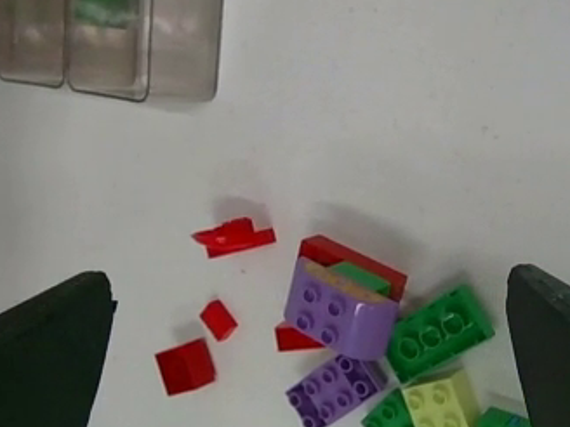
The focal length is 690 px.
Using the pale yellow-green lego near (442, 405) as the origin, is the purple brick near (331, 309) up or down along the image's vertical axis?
Up.
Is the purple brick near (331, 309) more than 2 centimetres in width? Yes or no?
Yes.
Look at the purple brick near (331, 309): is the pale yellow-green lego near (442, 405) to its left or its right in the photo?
Right.
